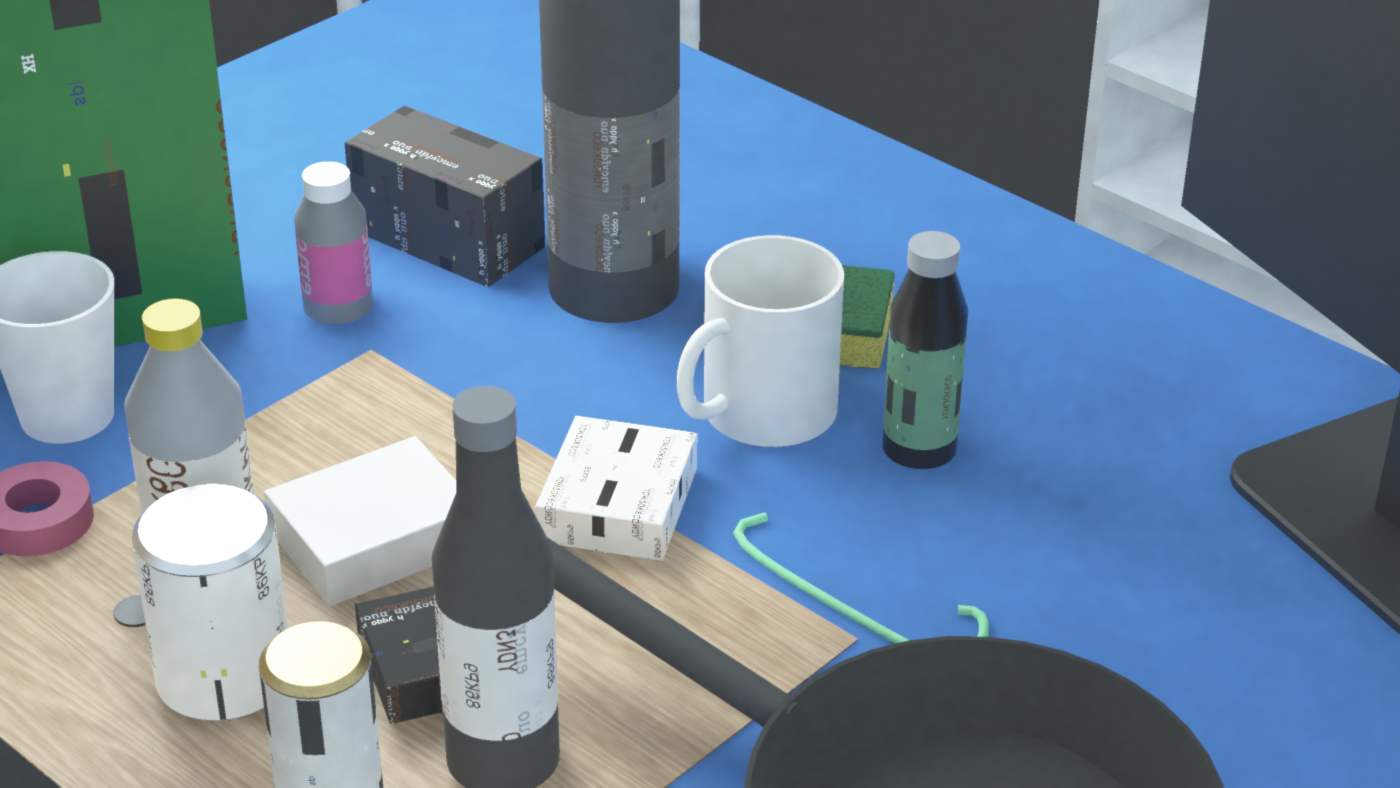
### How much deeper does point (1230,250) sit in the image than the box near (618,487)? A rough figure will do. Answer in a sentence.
Taking the box near (618,487) as the reference, point (1230,250) is farther away by 1.2 meters.

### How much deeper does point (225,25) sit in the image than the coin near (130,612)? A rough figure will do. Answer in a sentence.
Taking the coin near (130,612) as the reference, point (225,25) is farther away by 1.9 meters.

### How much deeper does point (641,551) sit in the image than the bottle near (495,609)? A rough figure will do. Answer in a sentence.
Taking the bottle near (495,609) as the reference, point (641,551) is farther away by 0.2 meters.

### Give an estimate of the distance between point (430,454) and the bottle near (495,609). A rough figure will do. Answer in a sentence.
A straight line from point (430,454) to the bottle near (495,609) would be 0.3 meters long.

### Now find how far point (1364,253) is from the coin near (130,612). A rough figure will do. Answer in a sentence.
The estimated distance from point (1364,253) to the coin near (130,612) is 0.7 meters.

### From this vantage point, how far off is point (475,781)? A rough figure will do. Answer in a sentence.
Along the camera's viewing axis, point (475,781) is 1.3 meters out.

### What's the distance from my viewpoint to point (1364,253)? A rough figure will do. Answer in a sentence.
The distance between the lens and point (1364,253) is 1.5 meters.

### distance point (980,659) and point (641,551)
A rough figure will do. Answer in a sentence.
The real-world distance between point (980,659) and point (641,551) is approximately 0.2 meters.

